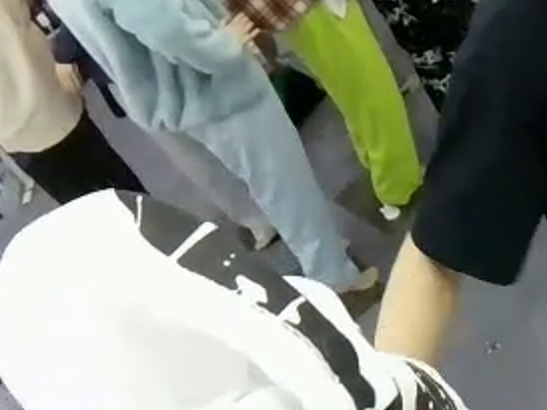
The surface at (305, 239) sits 2.2 meters from the camera.
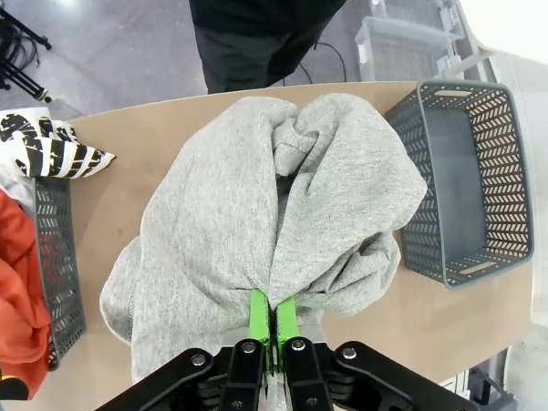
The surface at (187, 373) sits 0.1 meters from the camera.
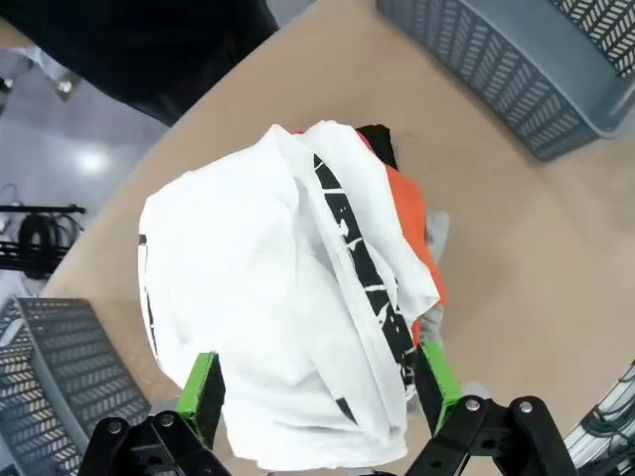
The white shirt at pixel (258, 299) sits 0.2 meters from the camera.
